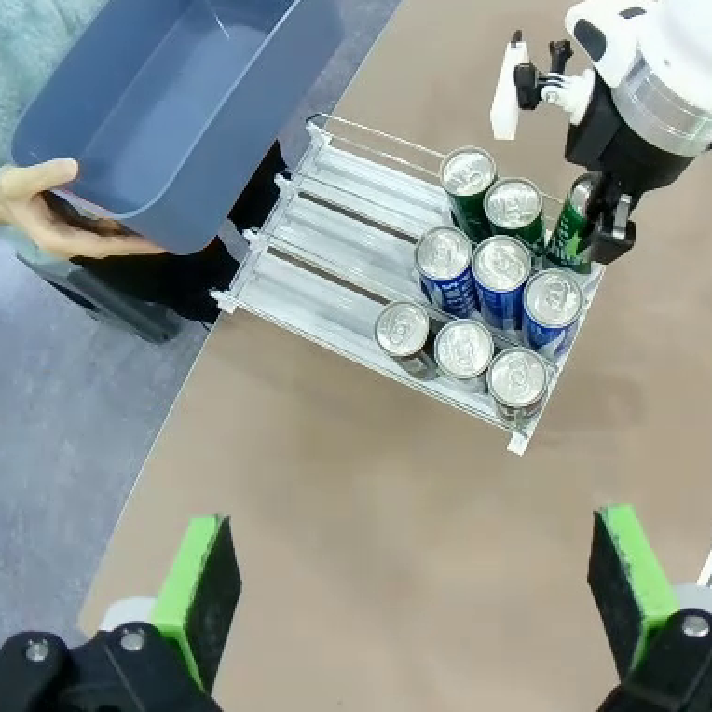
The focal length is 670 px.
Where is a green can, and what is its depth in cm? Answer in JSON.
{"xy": [567, 252], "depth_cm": 59.1}
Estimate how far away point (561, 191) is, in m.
0.734
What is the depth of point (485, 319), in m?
0.669
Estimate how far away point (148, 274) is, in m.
0.908
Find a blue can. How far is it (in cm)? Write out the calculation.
Position in the image: (442, 248)
Edge pixels: (420, 275), (470, 270)
Apparent size = √((470 - 420)² + (275 - 270)²) = 50 px
Real size ≈ 4.4 cm
Distance = focal length · real size / apparent size = 670 · 4.4 / 50 = 59.0 cm
